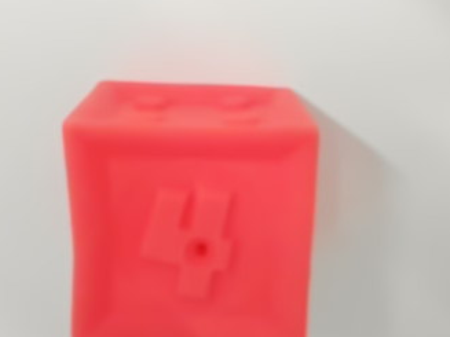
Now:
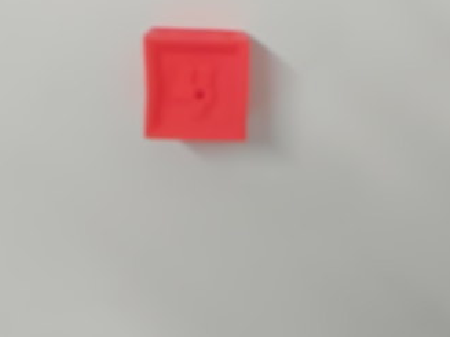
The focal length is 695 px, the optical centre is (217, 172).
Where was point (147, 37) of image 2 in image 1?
[72, 128]
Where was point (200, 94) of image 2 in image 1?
[199, 249]
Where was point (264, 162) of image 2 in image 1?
out of view
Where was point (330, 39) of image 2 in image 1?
out of view
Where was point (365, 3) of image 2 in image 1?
out of view
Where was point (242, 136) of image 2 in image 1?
out of view
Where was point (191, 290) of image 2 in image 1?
out of view
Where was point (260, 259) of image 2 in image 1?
out of view
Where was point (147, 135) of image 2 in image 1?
out of view
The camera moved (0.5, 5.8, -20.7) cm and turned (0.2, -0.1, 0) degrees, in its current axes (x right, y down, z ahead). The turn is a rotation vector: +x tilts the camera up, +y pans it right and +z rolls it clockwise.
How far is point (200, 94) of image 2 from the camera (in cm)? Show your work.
In image 1: (199, 249)
Lens distortion: small
Corrected for the turn = (199, 249) rotated by (-0.2, 0.1, 0) degrees = (200, 251)
Disparity in y = 251 − 94 = 157 px
Pixels from centre = 251 − 172 = 79 px
Depth = (focal length × move down − pixels from centre × move ahead) / disparity = (695 × 5.8 − 79 × (-20.7)) / 157 = (4031 − (-1635.3)) / 157 = 5666.3 / 157 = 36.1 cm
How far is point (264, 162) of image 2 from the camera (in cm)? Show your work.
In image 1: out of view, so can't triangulate
Depth ≈ 41.7 cm
